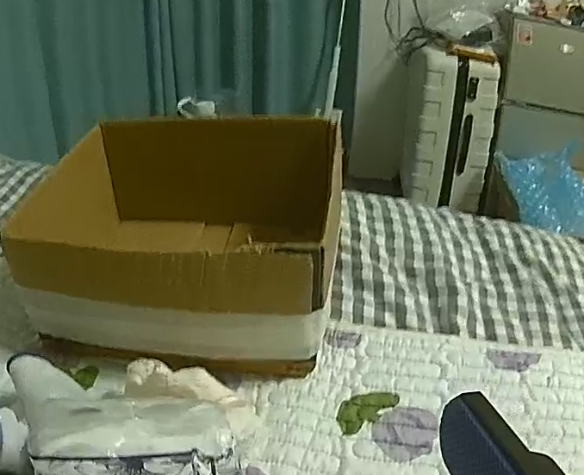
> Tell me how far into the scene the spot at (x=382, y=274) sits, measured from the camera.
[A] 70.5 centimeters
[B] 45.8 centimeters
[B] 45.8 centimeters
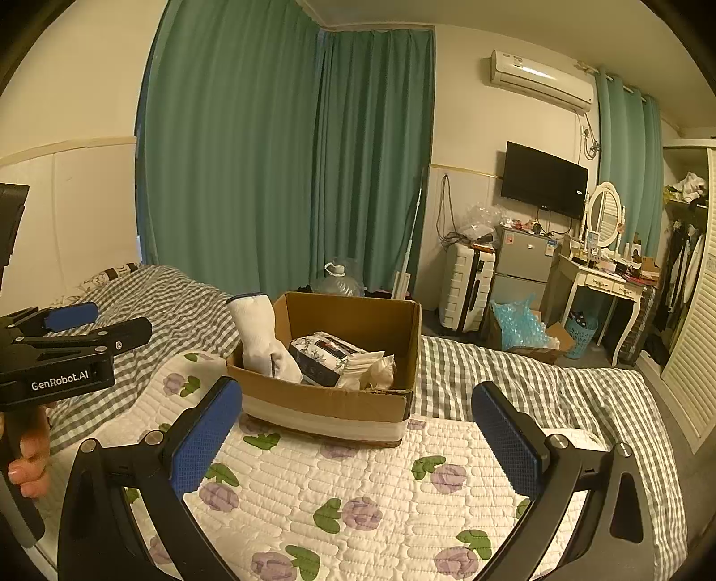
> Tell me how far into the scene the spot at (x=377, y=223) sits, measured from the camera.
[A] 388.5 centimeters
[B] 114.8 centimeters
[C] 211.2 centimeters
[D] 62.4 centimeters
[C] 211.2 centimeters
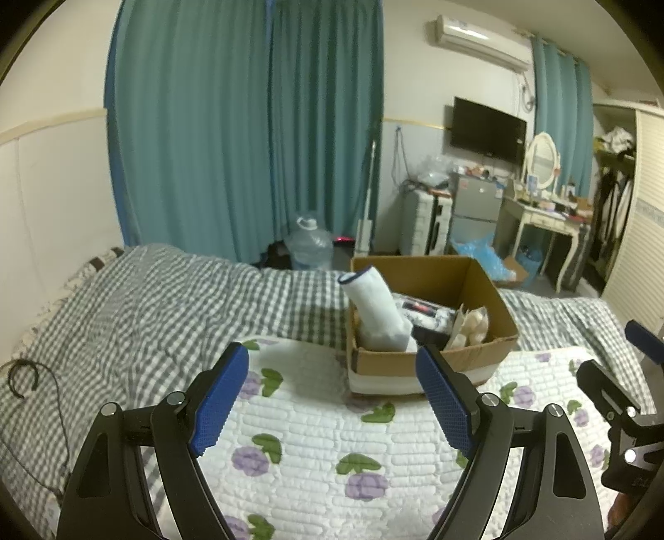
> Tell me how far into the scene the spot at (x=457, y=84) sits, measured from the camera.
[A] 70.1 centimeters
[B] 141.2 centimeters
[B] 141.2 centimeters
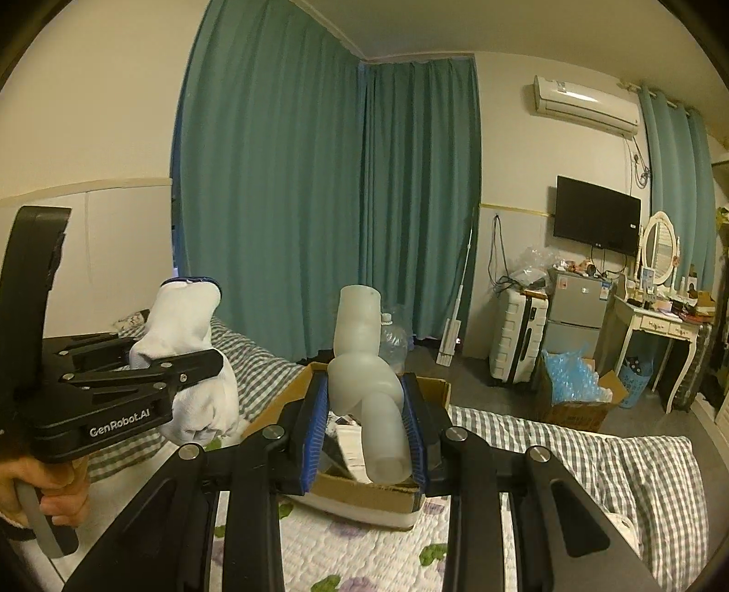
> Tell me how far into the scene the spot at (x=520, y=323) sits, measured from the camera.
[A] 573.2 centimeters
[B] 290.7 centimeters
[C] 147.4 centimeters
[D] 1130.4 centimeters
[C] 147.4 centimeters
